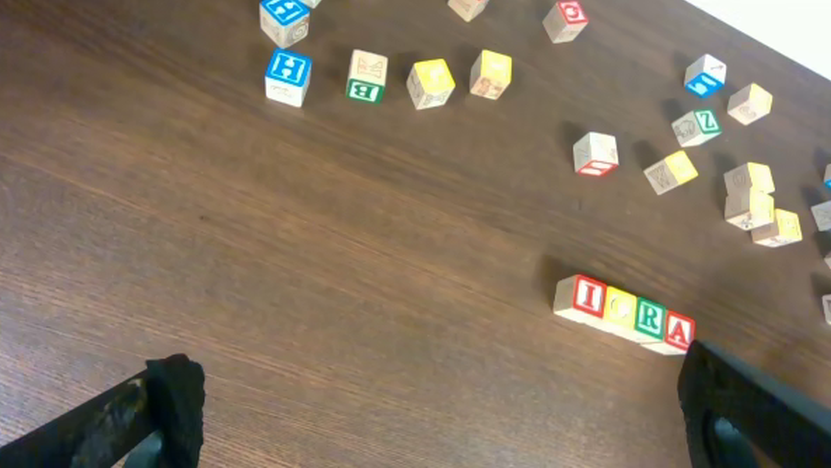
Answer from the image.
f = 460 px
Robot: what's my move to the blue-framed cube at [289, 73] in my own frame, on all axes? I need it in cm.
Left 11.1 cm, up 1.5 cm, forward 30.4 cm.
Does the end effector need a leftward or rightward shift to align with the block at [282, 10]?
Left.
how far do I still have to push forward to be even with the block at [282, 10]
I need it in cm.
Approximately 34.4 cm.
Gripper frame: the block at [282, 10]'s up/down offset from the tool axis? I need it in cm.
Up 6.0 cm.
